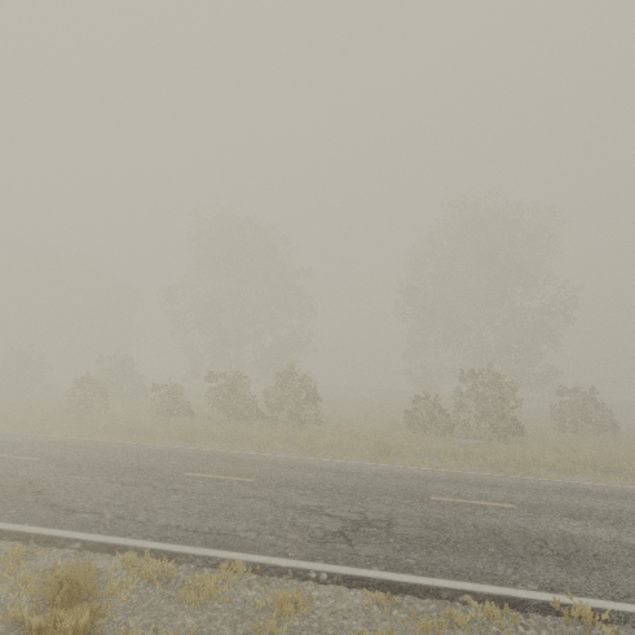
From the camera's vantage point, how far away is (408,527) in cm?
766

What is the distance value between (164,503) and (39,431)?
1036 cm

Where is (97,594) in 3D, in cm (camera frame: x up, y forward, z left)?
(-360, 517, 286)

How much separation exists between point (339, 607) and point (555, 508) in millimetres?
6269

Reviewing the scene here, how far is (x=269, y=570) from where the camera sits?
19.5ft

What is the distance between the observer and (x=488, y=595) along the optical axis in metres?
5.69

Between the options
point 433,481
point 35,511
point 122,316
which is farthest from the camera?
point 122,316

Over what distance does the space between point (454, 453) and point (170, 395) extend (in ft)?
43.7

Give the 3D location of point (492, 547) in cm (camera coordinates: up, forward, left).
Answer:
(-385, 705, -289)

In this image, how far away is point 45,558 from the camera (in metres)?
5.94

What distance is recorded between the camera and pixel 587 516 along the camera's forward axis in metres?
8.89

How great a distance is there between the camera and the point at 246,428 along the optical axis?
705 inches

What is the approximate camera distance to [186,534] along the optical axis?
6.74 metres

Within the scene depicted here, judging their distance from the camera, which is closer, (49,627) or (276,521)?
(49,627)

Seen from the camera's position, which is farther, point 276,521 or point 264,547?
point 276,521

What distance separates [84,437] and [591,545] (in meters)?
15.6

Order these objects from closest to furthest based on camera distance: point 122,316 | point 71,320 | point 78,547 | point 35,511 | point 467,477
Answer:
1. point 78,547
2. point 35,511
3. point 467,477
4. point 71,320
5. point 122,316

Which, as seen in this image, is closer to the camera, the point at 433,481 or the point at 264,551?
the point at 264,551

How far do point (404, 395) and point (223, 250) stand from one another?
27872mm

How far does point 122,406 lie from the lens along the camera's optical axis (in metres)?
23.1

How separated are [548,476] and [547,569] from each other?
773 cm
